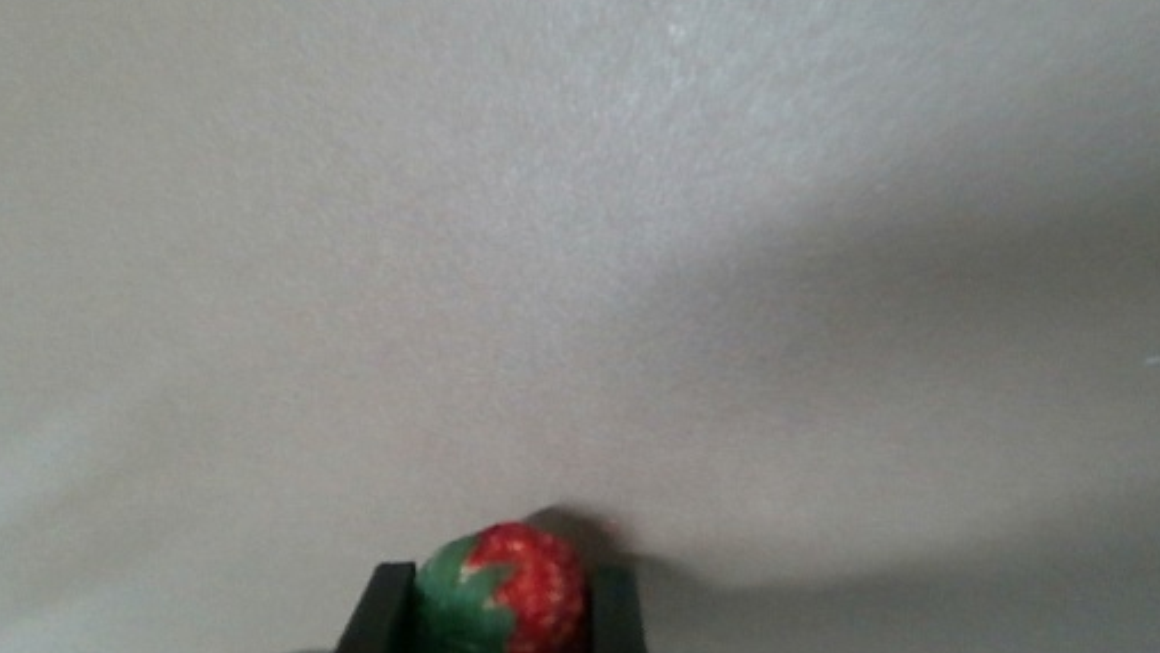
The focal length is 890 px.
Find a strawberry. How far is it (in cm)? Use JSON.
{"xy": [503, 613], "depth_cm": 13.8}
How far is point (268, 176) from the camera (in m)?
0.181
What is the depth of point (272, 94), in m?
0.177
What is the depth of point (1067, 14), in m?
0.125
